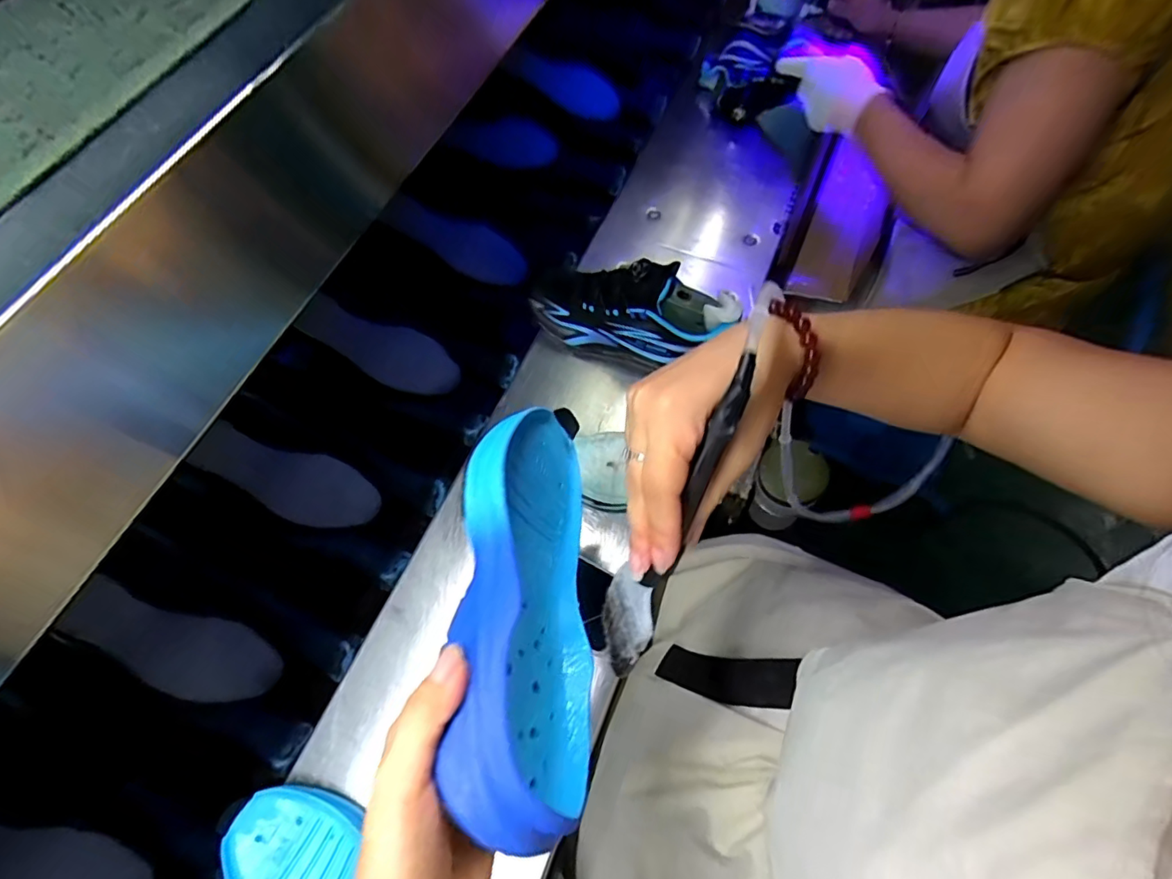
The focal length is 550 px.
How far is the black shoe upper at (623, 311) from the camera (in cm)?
63.0
